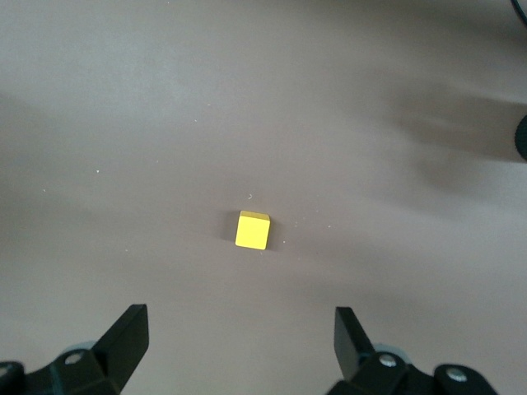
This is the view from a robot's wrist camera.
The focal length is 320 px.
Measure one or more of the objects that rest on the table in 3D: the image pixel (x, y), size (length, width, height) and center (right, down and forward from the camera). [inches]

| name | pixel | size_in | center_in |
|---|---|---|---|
| yellow cube | [253, 228] | [2.1, 1.9, 2.1] | [-0.7, 2.0, 21.0] |

